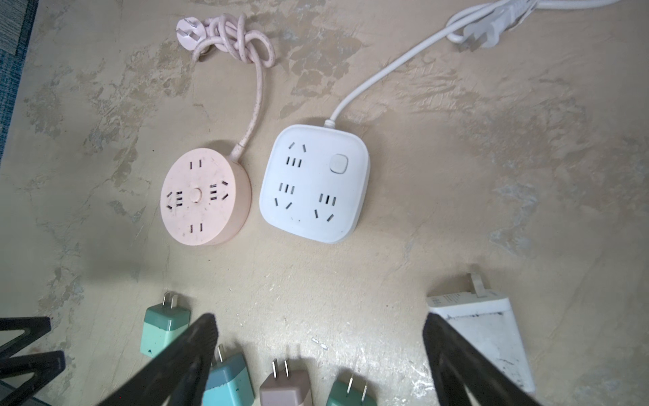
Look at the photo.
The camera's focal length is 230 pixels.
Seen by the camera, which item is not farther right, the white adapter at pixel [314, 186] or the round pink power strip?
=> the round pink power strip
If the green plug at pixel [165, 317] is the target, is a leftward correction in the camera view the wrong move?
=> no
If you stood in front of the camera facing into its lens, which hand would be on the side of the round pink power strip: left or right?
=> right
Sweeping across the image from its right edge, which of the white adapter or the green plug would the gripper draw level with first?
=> the white adapter
